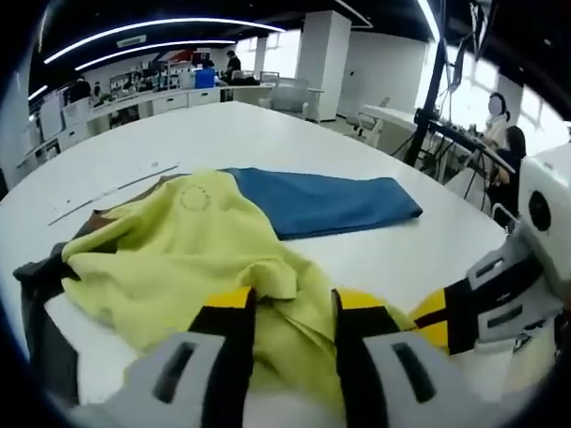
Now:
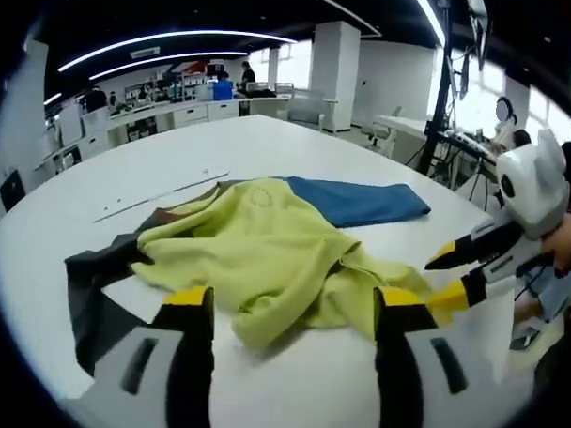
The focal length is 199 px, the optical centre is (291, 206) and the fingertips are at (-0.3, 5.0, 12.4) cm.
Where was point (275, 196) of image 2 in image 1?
[214, 196]
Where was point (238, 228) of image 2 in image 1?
[163, 238]
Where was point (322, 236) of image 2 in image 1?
[255, 259]
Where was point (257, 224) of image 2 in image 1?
[183, 235]
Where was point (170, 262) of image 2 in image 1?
[89, 282]
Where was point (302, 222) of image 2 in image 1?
[241, 233]
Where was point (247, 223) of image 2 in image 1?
[174, 233]
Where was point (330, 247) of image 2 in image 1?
[261, 278]
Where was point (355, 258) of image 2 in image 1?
[306, 288]
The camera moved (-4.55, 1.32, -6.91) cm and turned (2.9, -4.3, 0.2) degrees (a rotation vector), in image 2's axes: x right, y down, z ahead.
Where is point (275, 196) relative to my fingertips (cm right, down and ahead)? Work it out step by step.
Match in image 1: (214, 196)
Lens distortion: too large to triangulate
Depth by eye ≈ 27.7 cm
Right of the camera = (x − centre x) × depth / focal length = (275 − 291) × 27.7 / 199 = -2.2 cm
Down from the camera = (y − centre y) × depth / focal length = (196 − 206) × 27.7 / 199 = -1.4 cm
Offset = (right, down, depth) − fingertips = (-2.2, -1.4, 27.7) − (-0.3, 5.0, 12.4) = (-1.9, -6.4, 15.3) cm
Would closing now pinch that exact spot? no
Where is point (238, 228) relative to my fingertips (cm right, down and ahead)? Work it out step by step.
Match in image 1: (163, 238)
Lens distortion: too large to triangulate
Depth by eye ≈ 23.9 cm
Right of the camera ≈ -6.7 cm
Down from the camera ≈ 2.8 cm
Offset = (right, down, depth) − fingertips = (-6.7, 2.8, 23.9) − (-0.3, 5.0, 12.4) = (-6.4, -2.2, 11.5) cm
Would closing now pinch that exact spot? no
